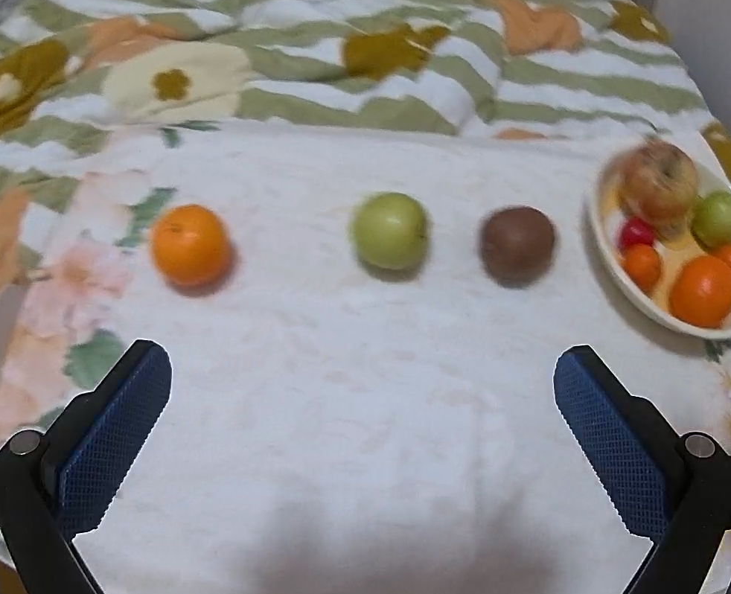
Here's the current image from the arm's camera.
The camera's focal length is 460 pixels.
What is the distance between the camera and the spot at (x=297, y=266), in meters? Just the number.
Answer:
0.334
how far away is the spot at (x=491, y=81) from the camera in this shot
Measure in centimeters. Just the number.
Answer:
69.7
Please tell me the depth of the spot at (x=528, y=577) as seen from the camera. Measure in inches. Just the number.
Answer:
9.1
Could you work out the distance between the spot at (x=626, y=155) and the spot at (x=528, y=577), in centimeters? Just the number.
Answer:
34.9
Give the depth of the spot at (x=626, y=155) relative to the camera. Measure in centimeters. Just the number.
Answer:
35.1
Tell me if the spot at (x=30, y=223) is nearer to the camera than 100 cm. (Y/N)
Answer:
Y
